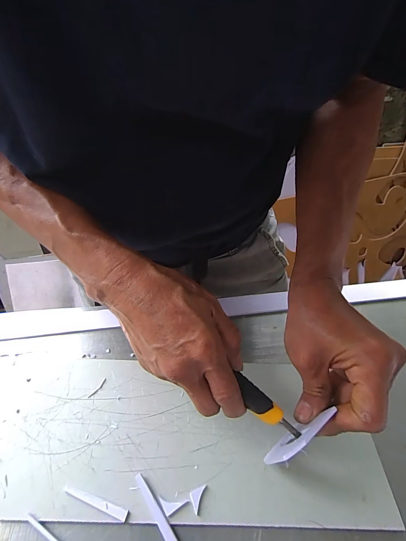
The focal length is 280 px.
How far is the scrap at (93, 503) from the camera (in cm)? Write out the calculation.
Endpoints: (64, 490), (127, 517)
Actual size ≈ 5.8 cm
Apparent size = sqrt((127 - 64)^2 + (517 - 490)^2) = 69 px
Distance = focal length * actual size / apparent size = 280 * 5.8 / 69 = 23.5 cm
